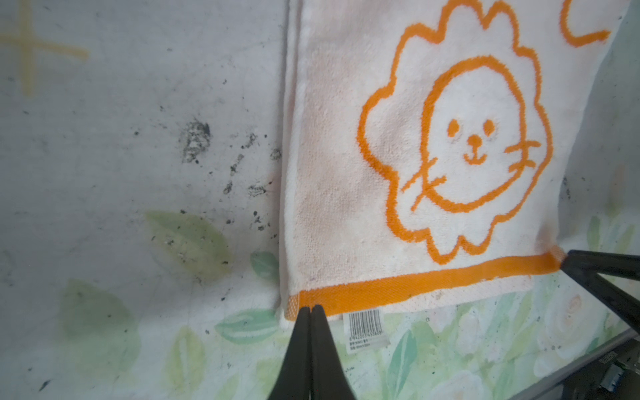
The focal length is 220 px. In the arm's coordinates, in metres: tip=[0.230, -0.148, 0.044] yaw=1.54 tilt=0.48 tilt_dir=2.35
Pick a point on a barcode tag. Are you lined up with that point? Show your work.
Barcode tag: pixel (366, 323)
Where the gripper would land: (295, 293)
Offset right in the picture ≈ 0.050 m
Offset up in the picture ≈ -0.035 m
Picture right, in the arm's axes = (cos(yaw), sin(yaw)) = (cos(1.54), sin(1.54)) = (0.031, 1.000)
Picture up, in the arm's axes = (-sin(yaw), cos(yaw)) = (-1.000, 0.031)
Move = offset right · picture right + offset up · picture up = 0.050 · (0.031, 1.000) + (-0.035) · (-1.000, 0.031) = (0.037, 0.049) m
Goal = tip + move = (0.230, -0.148) + (0.037, 0.049) = (0.267, -0.099) m
Distance to move = √(0.037² + 0.049²) = 0.061 m
Lined up (within 0.02 m)? 0.061 ≥ 0.02, so no
